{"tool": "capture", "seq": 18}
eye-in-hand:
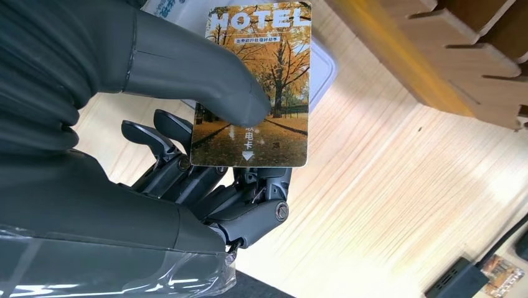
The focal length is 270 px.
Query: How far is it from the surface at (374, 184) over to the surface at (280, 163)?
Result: 176 millimeters
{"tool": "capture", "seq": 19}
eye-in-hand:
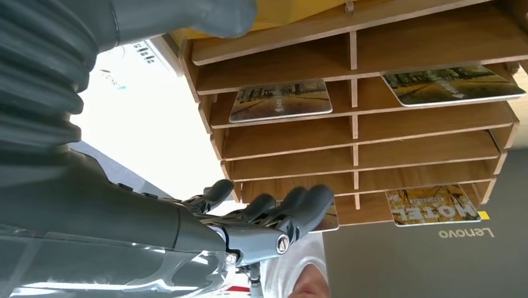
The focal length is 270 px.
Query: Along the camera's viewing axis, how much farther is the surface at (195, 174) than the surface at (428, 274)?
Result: 141 millimeters
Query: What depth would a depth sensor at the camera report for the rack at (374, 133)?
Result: 181 millimeters
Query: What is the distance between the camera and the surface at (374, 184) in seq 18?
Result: 265 millimeters
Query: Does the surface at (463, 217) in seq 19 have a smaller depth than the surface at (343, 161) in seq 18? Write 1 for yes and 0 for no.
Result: 1
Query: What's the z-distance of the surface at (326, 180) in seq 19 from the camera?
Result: 219 millimeters
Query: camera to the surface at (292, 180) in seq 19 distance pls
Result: 225 millimeters
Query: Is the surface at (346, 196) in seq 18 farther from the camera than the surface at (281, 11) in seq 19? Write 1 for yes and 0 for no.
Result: 1
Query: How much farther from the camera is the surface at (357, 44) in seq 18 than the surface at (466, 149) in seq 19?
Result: 40 millimeters
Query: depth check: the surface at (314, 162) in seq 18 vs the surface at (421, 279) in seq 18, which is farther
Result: The surface at (421, 279) in seq 18
